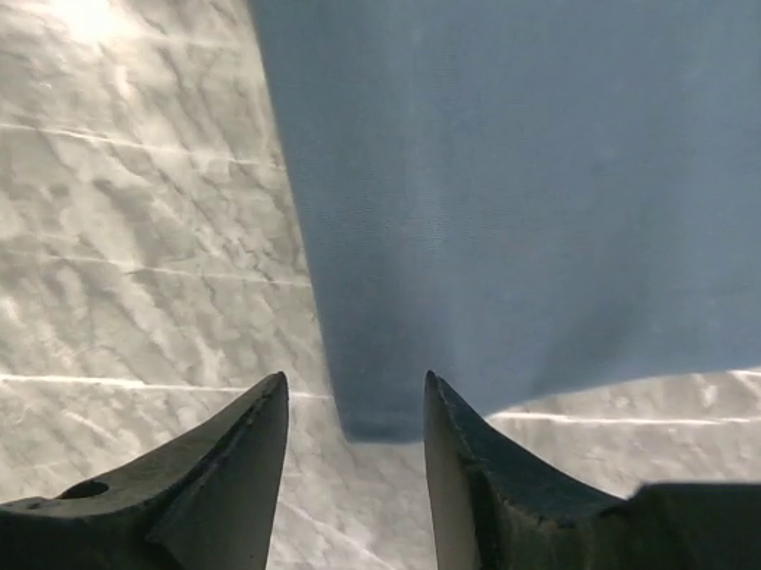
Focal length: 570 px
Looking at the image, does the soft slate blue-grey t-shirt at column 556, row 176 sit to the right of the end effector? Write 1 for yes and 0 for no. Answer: 1
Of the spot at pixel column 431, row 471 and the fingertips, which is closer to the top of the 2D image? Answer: The fingertips are nearer the top of the 2D image than the spot at pixel column 431, row 471.
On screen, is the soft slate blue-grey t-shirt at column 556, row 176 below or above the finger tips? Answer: In the image, the soft slate blue-grey t-shirt at column 556, row 176 is above the finger tips.
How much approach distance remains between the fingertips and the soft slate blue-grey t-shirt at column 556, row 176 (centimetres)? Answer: Around 6.0 cm to go.
